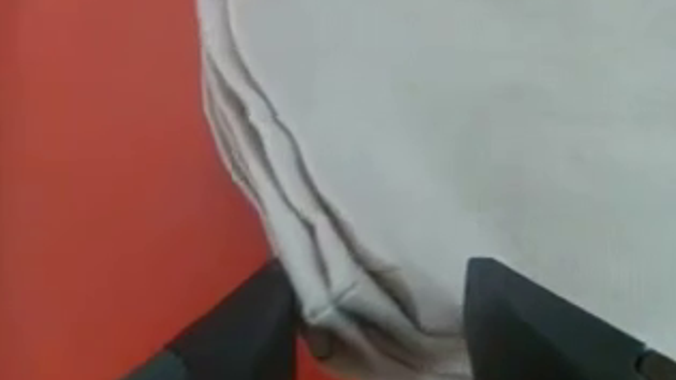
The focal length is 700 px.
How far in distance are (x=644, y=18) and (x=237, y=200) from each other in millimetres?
96

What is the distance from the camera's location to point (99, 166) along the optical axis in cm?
16.4

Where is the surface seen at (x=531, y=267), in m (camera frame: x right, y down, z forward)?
(0.038, 0.015, 0.137)

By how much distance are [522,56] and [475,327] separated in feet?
0.215

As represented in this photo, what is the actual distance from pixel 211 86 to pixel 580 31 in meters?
0.077

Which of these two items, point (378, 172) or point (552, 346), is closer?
point (552, 346)

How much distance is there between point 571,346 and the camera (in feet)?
0.259

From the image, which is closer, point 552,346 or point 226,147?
point 552,346

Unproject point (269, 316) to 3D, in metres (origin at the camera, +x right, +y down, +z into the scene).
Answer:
(-0.009, 0.016, 0.086)

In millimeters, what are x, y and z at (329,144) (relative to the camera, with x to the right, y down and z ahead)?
(-2, -8, 130)

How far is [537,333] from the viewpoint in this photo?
8.2 cm

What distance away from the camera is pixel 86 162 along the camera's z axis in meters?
0.164

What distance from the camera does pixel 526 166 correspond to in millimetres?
141

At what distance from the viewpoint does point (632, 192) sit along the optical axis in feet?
0.466

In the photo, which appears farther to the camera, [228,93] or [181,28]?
[181,28]

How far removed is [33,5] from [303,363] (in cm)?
10.9

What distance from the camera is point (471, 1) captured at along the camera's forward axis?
144mm

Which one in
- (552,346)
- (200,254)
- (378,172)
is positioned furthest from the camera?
(200,254)

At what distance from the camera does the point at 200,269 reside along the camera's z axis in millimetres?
160

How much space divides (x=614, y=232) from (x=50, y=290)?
12.5 cm

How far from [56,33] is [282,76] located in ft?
0.229

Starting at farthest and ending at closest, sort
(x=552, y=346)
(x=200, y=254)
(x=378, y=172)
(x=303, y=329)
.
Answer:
(x=200, y=254) → (x=378, y=172) → (x=303, y=329) → (x=552, y=346)

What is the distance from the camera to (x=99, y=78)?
0.544ft
